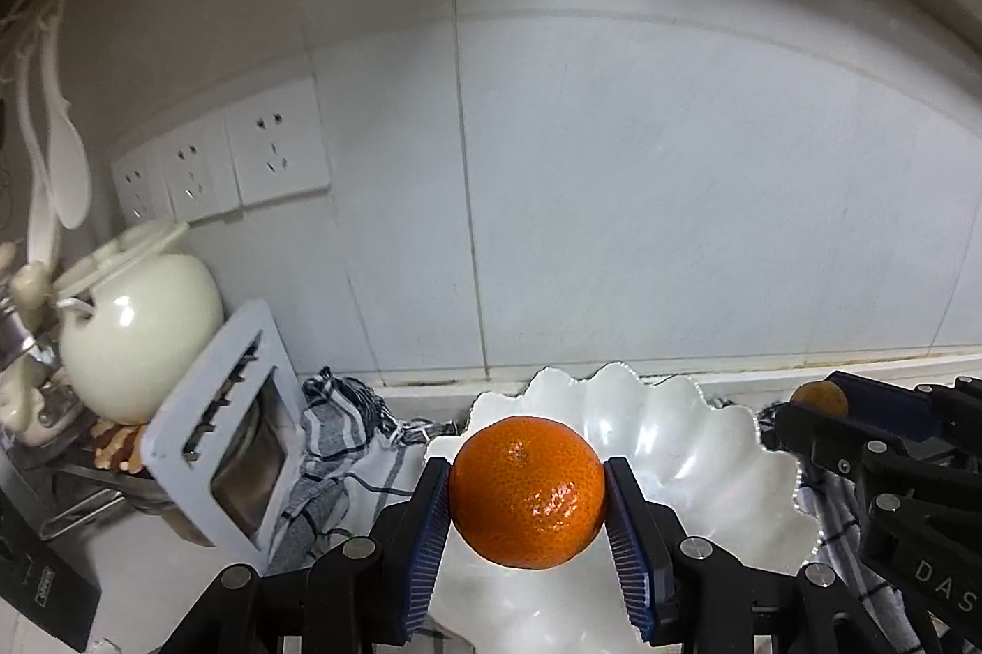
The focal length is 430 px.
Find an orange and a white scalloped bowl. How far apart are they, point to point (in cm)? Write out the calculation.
Orange: pixel (528, 491), depth: about 9.9 cm
White scalloped bowl: pixel (706, 443), depth: about 34.0 cm
Difference across the image: about 15.9 cm
Depth difference = 34.0 - 9.9 = 24.1 cm
Straight-line distance = sqrt(difference across the image^2 + depth difference^2) = sqrt(15.9^2 + 24.1^2) = 28.9 cm
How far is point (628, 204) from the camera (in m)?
0.305
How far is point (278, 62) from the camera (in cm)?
22.2
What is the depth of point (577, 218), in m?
0.312
